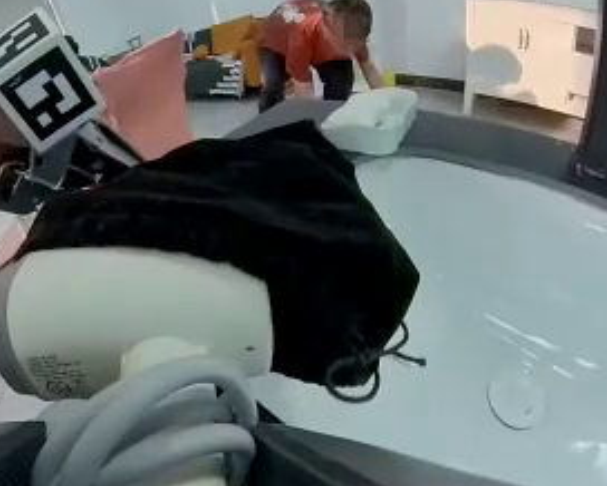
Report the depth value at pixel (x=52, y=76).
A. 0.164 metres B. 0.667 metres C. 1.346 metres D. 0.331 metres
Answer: A
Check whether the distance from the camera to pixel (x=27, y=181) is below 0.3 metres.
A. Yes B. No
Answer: A
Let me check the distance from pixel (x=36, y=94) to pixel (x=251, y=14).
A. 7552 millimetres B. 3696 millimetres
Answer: B
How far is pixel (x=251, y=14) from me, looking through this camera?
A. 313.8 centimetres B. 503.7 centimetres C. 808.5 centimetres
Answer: A
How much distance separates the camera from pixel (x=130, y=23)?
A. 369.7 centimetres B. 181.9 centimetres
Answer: A
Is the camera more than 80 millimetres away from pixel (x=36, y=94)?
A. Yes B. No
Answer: A
